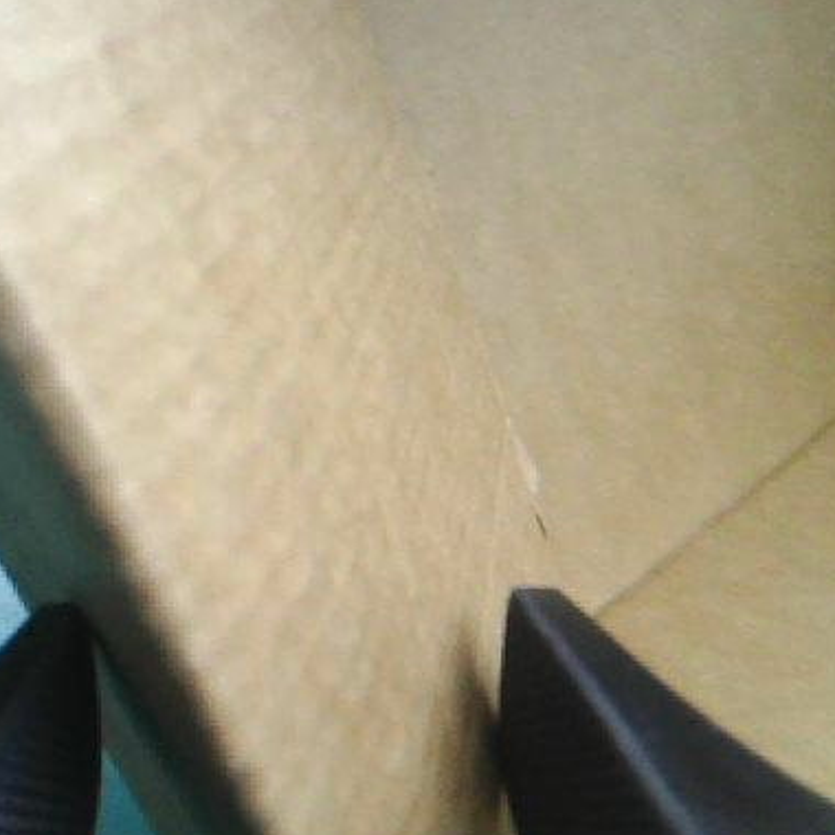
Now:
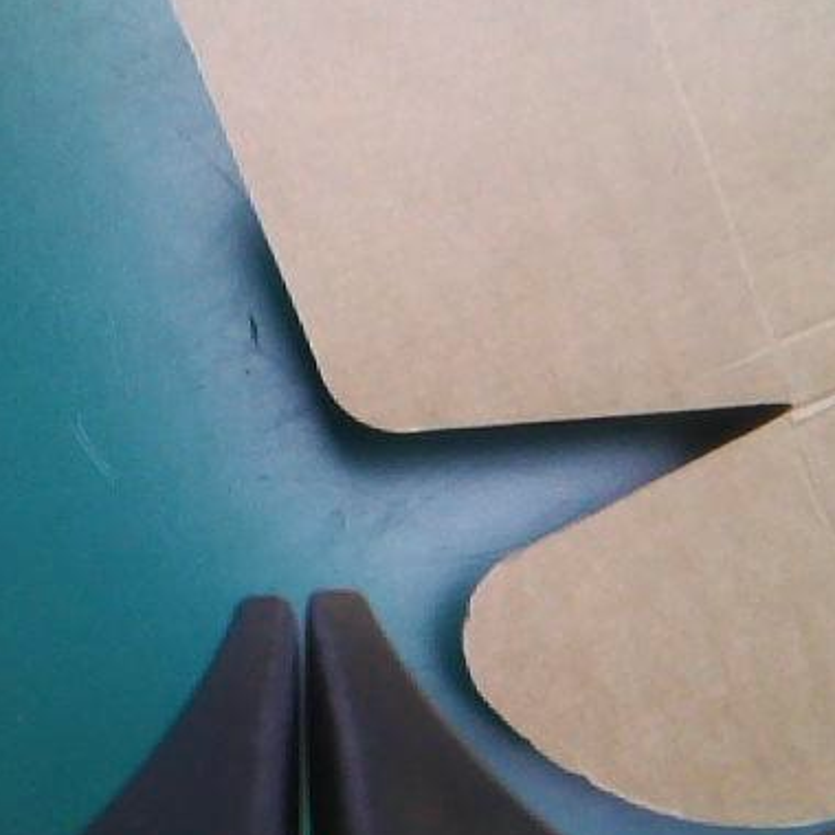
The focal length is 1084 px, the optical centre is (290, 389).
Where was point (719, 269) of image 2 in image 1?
out of view
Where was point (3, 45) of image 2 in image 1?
out of view
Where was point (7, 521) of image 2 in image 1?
out of view
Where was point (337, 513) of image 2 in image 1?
out of view
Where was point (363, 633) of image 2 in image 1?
on the gripper
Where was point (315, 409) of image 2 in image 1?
out of view
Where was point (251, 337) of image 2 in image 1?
out of view
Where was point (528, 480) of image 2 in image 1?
out of view
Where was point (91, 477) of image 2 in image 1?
out of view
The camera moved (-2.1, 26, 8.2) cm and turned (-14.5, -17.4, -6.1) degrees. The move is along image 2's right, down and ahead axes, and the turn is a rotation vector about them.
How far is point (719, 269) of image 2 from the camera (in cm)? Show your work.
Match in image 1: out of view, so can't triangulate
Depth by eye ≈ 28.5 cm
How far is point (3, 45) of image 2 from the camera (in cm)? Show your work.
Match in image 1: out of view, so can't triangulate
Depth by eye ≈ 31.0 cm
